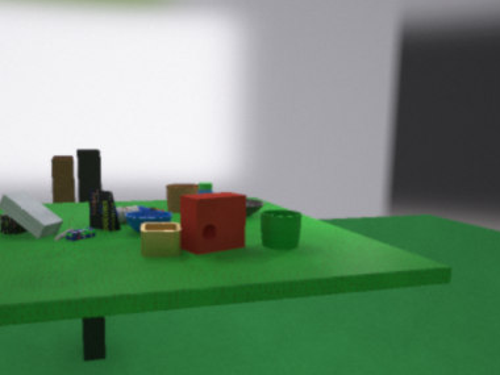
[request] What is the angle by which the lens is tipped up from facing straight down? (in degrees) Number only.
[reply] 84
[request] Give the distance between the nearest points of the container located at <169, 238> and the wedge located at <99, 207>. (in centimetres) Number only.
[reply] 16.9
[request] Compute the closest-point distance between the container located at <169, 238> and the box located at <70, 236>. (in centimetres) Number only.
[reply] 14.8
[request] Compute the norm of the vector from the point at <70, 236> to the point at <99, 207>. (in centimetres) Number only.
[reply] 13.4
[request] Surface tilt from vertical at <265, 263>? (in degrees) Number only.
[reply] 90
